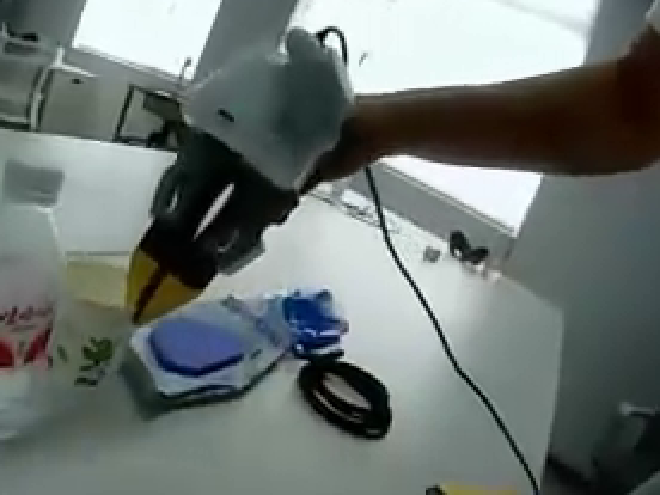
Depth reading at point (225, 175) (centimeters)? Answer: Point (225, 175) appears at a camera distance of 29.4 centimetres.
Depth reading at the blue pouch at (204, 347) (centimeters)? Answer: The blue pouch at (204, 347) appears at a camera distance of 45.0 centimetres.
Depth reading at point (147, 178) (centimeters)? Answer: Point (147, 178) appears at a camera distance of 99.8 centimetres.
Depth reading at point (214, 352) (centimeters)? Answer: Point (214, 352) appears at a camera distance of 45.3 centimetres.
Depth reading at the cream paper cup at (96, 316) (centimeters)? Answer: The cream paper cup at (96, 316) appears at a camera distance of 28.3 centimetres.
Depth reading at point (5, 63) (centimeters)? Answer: Point (5, 63) appears at a camera distance of 240.9 centimetres.
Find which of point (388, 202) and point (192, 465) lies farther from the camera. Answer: In terms of distance to the camera, between point (388, 202) and point (192, 465) the larger belongs to point (388, 202).
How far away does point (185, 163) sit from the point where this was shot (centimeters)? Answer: The z-distance from the camera to point (185, 163) is 29.3 centimetres.
